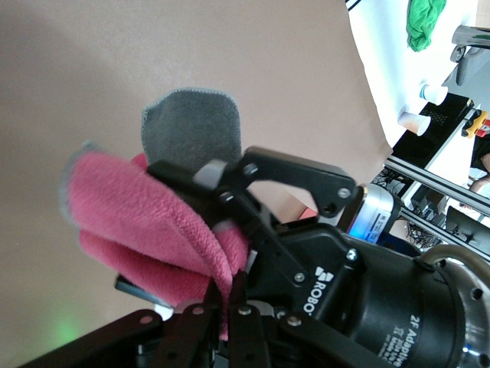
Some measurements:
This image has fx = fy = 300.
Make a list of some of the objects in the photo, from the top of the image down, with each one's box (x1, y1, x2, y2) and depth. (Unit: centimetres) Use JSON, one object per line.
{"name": "green cloth", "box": [407, 0, 446, 52], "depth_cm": 88.1}
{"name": "white paper cup", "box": [420, 84, 449, 106], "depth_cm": 116.7}
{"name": "white paper cup", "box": [398, 112, 431, 136], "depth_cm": 112.4}

